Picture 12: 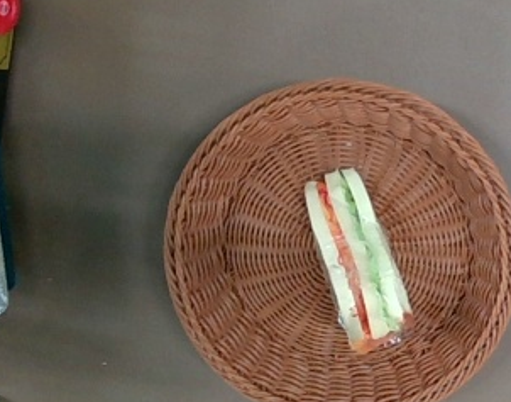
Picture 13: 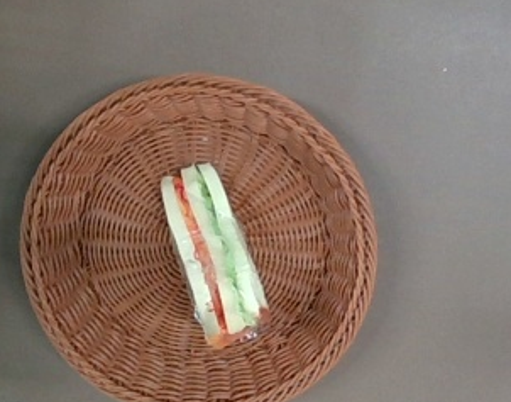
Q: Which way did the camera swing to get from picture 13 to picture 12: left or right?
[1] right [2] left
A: 2
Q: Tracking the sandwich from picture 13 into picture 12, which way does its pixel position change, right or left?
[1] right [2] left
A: 1
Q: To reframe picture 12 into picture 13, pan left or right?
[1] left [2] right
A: 2
